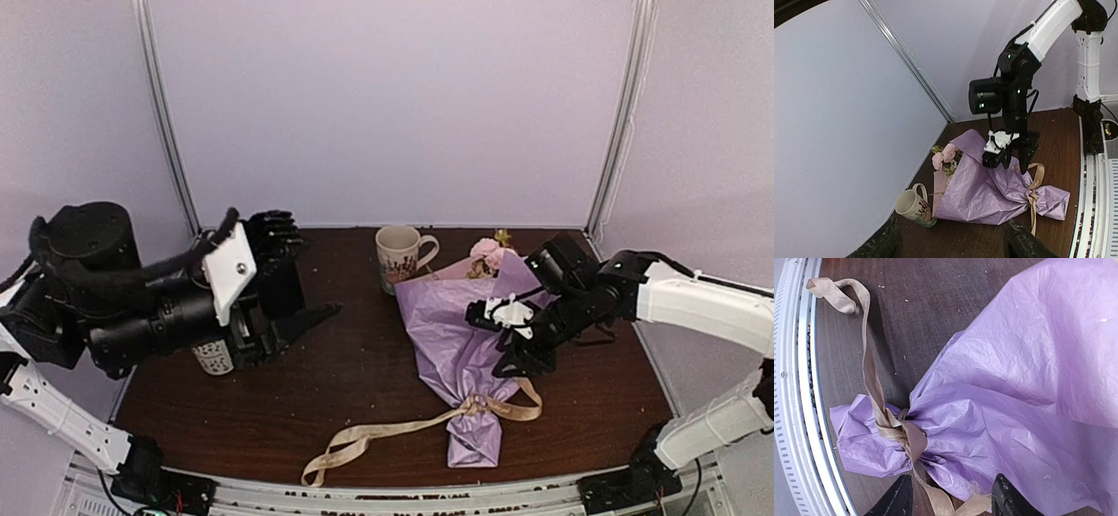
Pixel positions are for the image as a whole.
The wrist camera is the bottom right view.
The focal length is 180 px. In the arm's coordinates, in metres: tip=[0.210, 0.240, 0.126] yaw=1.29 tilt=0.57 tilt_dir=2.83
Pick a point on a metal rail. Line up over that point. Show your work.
Metal rail: at (795, 392)
Where the gripper would land: (949, 454)
Error right in the picture ≈ -0.239 m
Error up in the picture ≈ 0.066 m
Picture right, in the arm's axes = (cos(yaw), sin(yaw)) = (cos(1.29), sin(1.29)) = (0.277, 0.961)
Picture up, in the arm's axes = (-sin(yaw), cos(yaw)) = (-0.961, 0.277)
Move = error right × picture right + error up × picture up = -0.239 × (0.277, 0.961) + 0.066 × (-0.961, 0.277) = (-0.130, -0.211) m
Goal = tip + move = (0.210, 0.240) + (-0.130, -0.211) = (0.080, 0.029) m
Distance to move = √((-0.130)² + (-0.211)²) = 0.248 m
Lined up to begin with (within 0.02 m)? 0.248 ≥ 0.02, so no
